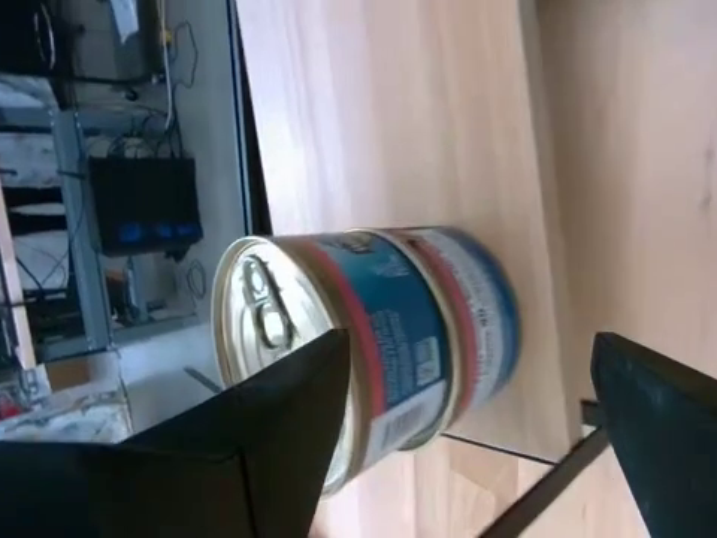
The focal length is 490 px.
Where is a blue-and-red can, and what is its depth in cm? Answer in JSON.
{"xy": [371, 359], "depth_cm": 13.2}
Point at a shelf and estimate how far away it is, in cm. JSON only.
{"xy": [393, 120], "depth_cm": 21.8}
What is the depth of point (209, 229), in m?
2.483
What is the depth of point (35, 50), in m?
2.465
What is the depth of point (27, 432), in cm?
375.6
